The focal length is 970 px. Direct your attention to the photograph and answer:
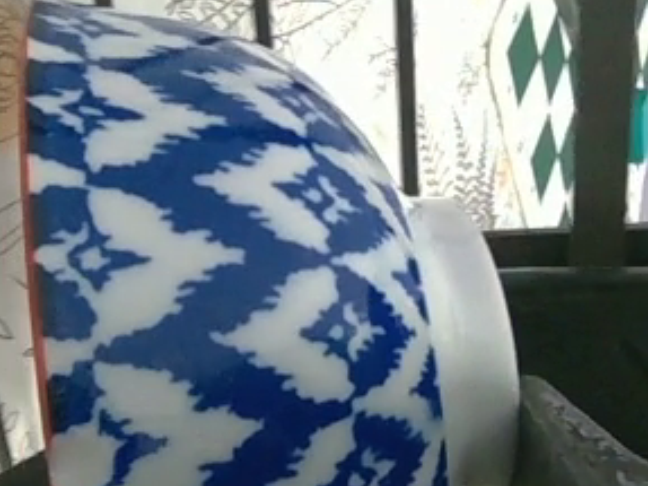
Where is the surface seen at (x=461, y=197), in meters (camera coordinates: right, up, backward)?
(0.060, 0.019, -0.423)

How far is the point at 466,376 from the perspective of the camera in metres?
0.12

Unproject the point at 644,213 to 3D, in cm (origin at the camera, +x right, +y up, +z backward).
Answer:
(27.4, 2.5, -82.2)

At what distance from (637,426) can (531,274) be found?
29 mm

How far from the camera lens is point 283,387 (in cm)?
9.6

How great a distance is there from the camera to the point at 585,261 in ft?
0.54

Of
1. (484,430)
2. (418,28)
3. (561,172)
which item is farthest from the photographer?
(561,172)

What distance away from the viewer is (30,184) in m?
0.09

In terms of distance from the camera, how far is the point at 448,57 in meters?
0.39

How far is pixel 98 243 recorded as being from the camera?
0.09m

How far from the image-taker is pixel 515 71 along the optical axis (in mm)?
465

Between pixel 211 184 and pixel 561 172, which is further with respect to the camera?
pixel 561 172

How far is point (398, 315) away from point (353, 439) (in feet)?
0.05

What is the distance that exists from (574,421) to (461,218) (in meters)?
0.03

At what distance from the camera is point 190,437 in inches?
3.61

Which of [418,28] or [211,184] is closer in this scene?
[211,184]

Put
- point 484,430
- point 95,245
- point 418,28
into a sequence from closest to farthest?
1. point 95,245
2. point 484,430
3. point 418,28

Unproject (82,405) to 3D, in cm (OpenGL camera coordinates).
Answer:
(-2.2, -1.5, -8.8)

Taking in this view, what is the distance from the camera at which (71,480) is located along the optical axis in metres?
0.09

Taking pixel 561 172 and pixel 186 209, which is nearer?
pixel 186 209

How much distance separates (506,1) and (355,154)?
1.137 feet
